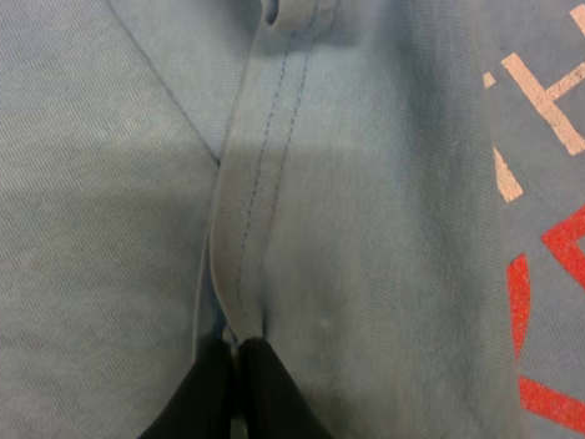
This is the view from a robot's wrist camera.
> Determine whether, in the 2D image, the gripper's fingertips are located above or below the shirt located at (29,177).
below
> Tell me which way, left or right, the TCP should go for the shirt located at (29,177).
left
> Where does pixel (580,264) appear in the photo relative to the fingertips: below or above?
above
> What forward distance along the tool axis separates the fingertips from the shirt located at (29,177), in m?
0.027 m
